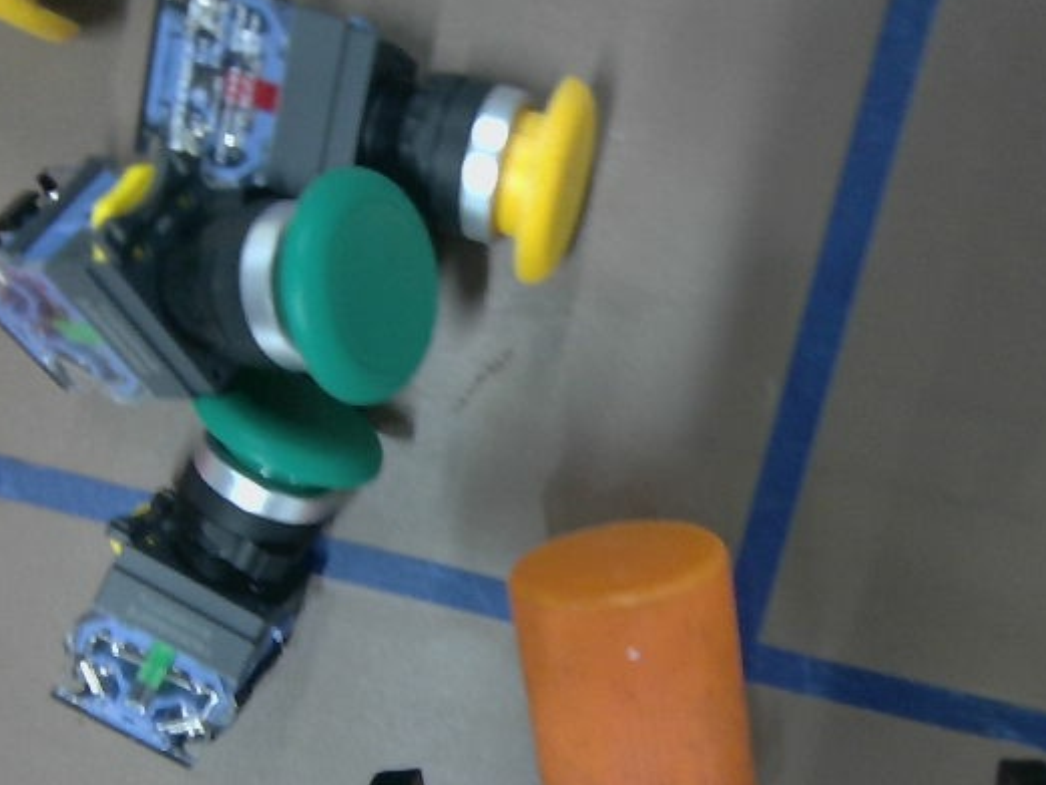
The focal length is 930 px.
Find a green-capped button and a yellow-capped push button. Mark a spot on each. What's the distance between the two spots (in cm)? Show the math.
Green-capped button: pixel (354, 264), depth ≈ 15.3 cm
Yellow-capped push button: pixel (551, 149), depth ≈ 16.7 cm
Offset in the image plane ≈ 3.9 cm
Depth offset = 16.7 - 15.3 = 1.4 cm
Straight-line distance = sqrt(offset in the image plane^2 + depth offset^2) = sqrt(3.9^2 + 1.4^2) = 4.1 cm
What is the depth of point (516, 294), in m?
0.202
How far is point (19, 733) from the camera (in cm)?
22.6
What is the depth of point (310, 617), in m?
0.219
